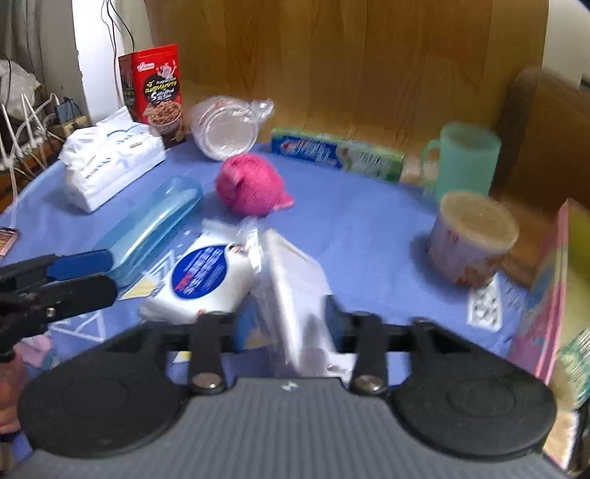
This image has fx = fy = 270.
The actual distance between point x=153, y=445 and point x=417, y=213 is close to 12.2 inches.
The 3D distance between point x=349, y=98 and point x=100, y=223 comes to 15.3 inches.
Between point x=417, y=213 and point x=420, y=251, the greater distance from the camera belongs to point x=417, y=213.
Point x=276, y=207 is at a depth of 11.3 inches.
